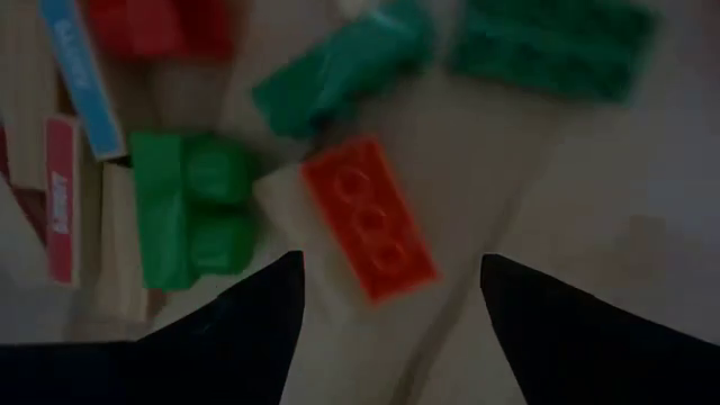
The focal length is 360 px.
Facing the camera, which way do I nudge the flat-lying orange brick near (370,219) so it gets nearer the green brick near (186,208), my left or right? right
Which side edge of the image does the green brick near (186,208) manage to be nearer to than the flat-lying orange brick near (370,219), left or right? left
